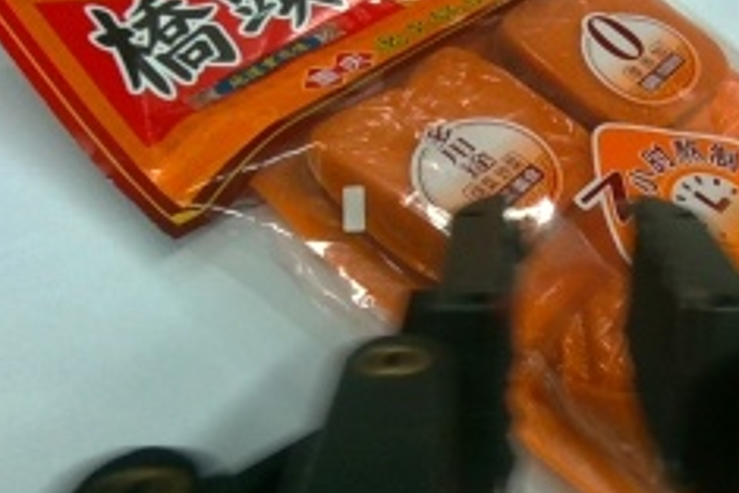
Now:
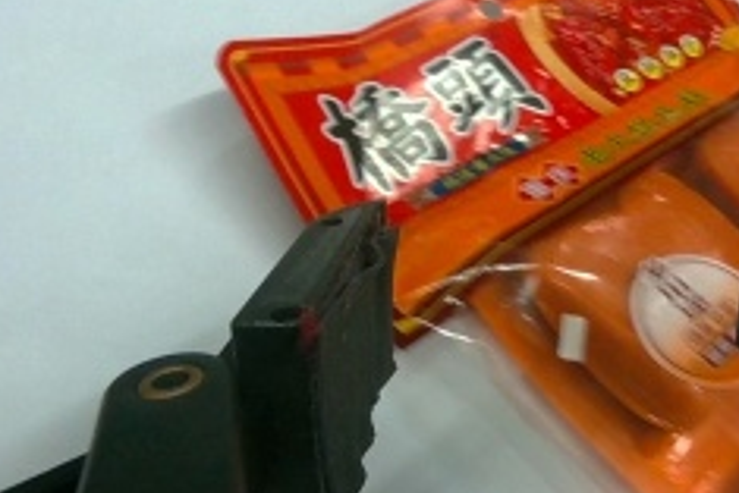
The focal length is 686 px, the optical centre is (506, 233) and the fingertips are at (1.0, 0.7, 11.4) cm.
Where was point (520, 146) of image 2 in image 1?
[314, 41]
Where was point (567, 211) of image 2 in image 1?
[353, 92]
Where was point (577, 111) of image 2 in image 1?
[377, 4]
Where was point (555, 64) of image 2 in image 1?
out of view
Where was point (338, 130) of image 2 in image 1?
[109, 39]
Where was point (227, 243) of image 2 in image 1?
out of view
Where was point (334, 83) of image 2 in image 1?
out of view
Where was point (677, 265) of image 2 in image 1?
[463, 128]
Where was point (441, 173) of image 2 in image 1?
[227, 73]
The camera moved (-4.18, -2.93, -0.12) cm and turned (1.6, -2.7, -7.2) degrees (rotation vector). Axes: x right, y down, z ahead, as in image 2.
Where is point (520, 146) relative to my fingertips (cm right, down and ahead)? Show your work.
In image 1: (314, 41)
Lens distortion: small
Without the rotation = (314, 41) rotated by (-1.6, 2.7, 7.2) degrees = (373, 43)
Disparity in x = 373 - 520 = -147 px
Pixels from centre = 373 - 506 = -133 px
Depth = (focal length · move right - pixels from centre · move ahead) / disparity = (686 · (-4.18) - (-133) · (-0.12)) / (-147) = (-2867.48 - 15.96) / (-147) = -2883.44 / (-147) = 19.6 cm
Right of the camera = (x - centre x) · depth / focal length = (520 - 506) · 19.6 / 686 = 0.4 cm
Down from the camera = (y - centre y) · depth / focal length = (146 - 233) · 19.6 / 686 = -2.5 cm
Offset = (right, down, depth) - fingertips = (0.4, -2.5, 19.6) - (1.0, 0.7, 11.4) = (-0.6, -3.2, 8.2) cm
Would closing now pinch that exact spot? no
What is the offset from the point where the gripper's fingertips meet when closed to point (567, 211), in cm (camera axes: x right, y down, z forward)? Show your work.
In image 1: (353, 92)
Lens distortion: small
Without the rotation = (353, 92) rotated by (-1.6, 2.7, 7.2) degrees = (405, 97)
Disparity in x = 405 - 567 = -162 px
Pixels from centre = 405 - 506 = -101 px
Depth = (focal length · move right - pixels from centre · move ahead) / disparity = (686 · (-4.18) - (-101) · (-0.12)) / (-162) = (-2867.48 - 12.12) / (-162) = -2879.6 / (-162) = 17.8 cm
Right of the camera = (x - centre x) · depth / focal length = (567 - 506) · 17.8 / 686 = 1.6 cm
Down from the camera = (y - centre y) · depth / focal length = (211 - 233) · 17.8 / 686 = -0.6 cm
Offset = (right, down, depth) - fingertips = (1.6, -0.6, 17.8) - (1.0, 0.7, 11.4) = (0.6, -1.3, 6.4) cm
Would closing now pinch that exact spot? no
